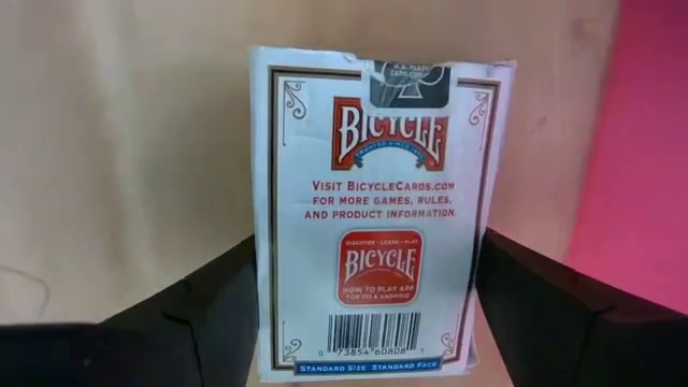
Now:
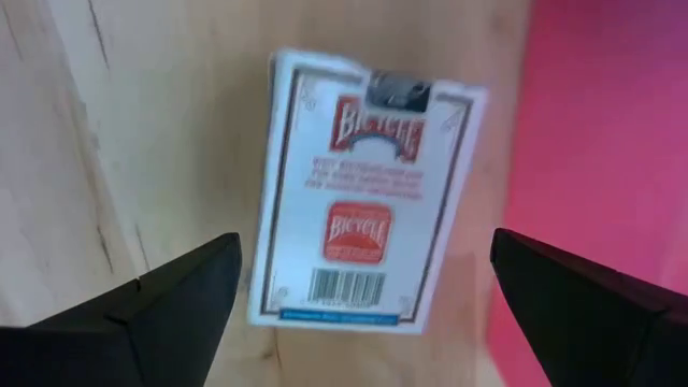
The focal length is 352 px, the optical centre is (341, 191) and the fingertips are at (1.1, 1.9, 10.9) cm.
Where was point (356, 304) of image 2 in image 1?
[388, 350]
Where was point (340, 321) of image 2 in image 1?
[370, 371]
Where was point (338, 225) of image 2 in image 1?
[354, 260]
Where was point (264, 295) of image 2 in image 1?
[274, 348]
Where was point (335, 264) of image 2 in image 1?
[357, 308]
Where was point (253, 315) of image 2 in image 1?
[263, 370]
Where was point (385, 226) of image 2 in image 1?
[415, 254]
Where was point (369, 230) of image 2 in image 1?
[395, 261]
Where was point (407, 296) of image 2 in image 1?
[450, 332]
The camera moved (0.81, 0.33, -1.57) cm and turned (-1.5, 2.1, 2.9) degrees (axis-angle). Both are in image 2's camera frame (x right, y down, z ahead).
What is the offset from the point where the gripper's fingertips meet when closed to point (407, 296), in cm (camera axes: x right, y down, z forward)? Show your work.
Same point in image 1: (450, 332)
Lens distortion: small
With the camera's turn undone = (450, 332) rotated by (1.5, -2.1, -2.9) degrees = (442, 315)
Parallax in x = 442 − 407 = 35 px
Pixels from centre = 442 − 341 = 101 px
Depth = (focal length × move right − pixels from centre × move ahead) / parallax = (352 × 0.81 − 101 × (-1.57)) / 35 = (285.12 − (-158.57)) / 35 = 443.69 / 35 = 12.7 cm
Right of the camera = (x − centre x) × depth / focal length = (407 − 341) × 12.7 / 352 = 2.4 cm
Down from the camera = (y − centre y) × depth / focal length = (296 − 191) × 12.7 / 352 = 3.8 cm
From the fingertips = (right, down, depth) − fingertips = (2.4, 3.8, 12.7) − (1.1, 1.9, 10.9) = (1.3, 1.9, 1.8) cm
Between the fingers? no
